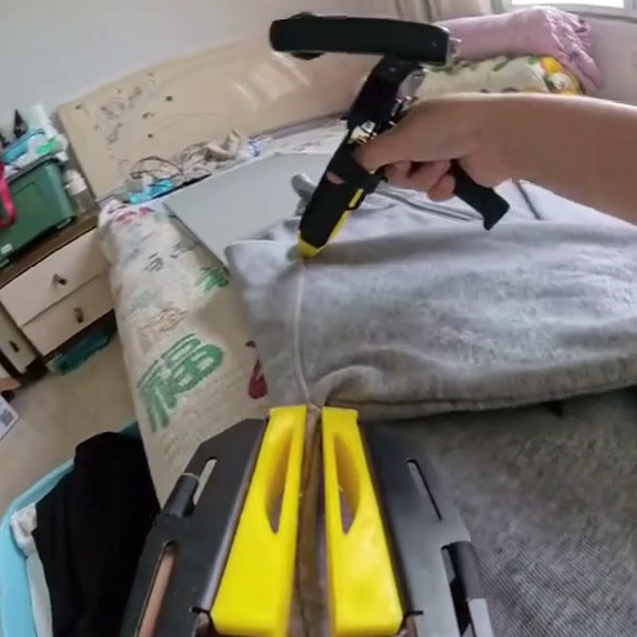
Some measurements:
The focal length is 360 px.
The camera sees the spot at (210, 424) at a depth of 39.3cm.
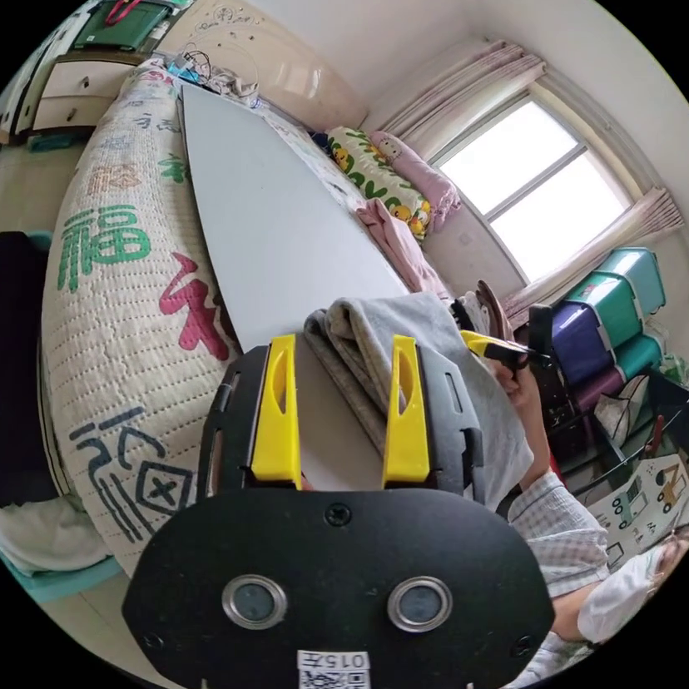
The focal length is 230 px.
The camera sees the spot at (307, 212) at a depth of 64.7cm.
